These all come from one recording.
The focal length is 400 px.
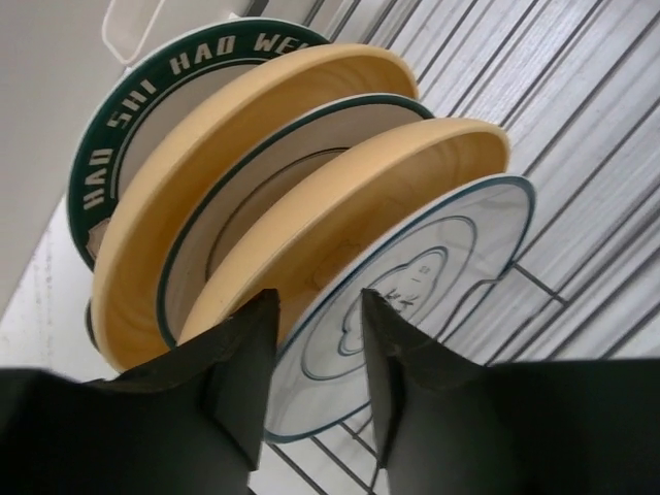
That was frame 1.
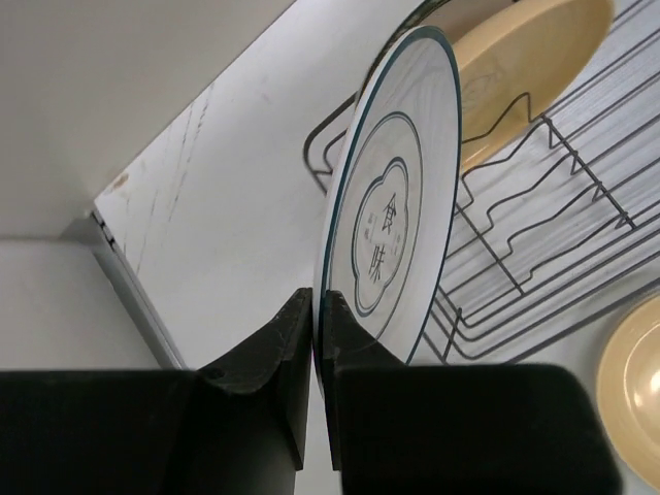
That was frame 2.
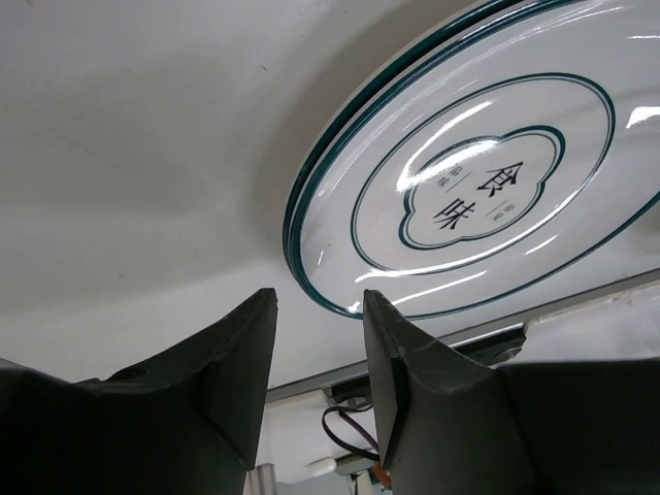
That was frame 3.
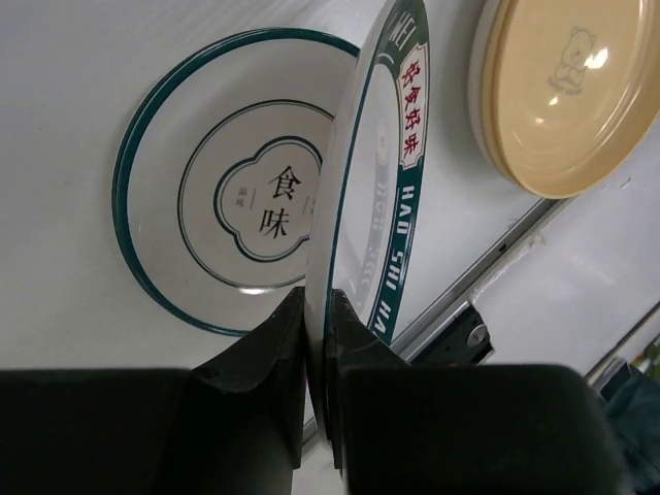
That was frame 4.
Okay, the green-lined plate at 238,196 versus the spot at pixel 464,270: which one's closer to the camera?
green-lined plate at 238,196

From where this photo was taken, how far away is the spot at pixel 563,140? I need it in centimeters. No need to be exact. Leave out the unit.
34

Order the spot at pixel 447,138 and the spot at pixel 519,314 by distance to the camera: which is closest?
spot at pixel 447,138

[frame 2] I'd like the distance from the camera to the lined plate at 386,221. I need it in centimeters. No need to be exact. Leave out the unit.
19

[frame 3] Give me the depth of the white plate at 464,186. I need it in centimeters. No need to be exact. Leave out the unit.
17

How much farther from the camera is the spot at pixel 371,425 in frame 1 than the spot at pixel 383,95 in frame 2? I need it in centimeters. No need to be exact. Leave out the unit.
16

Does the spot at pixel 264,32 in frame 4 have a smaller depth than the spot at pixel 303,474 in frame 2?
yes

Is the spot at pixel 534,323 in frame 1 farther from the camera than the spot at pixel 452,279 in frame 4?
no

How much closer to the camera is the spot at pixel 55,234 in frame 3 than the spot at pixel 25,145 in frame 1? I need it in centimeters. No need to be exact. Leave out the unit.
19

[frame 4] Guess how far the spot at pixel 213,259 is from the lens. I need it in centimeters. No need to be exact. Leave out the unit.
24

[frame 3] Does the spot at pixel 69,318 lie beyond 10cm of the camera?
yes

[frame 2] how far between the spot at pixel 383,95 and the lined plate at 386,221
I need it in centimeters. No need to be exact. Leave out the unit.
6

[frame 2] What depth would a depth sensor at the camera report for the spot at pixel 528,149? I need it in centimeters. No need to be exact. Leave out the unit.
40

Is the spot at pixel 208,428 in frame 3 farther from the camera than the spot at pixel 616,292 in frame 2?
no

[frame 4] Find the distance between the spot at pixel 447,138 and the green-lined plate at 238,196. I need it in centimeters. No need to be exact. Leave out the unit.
16

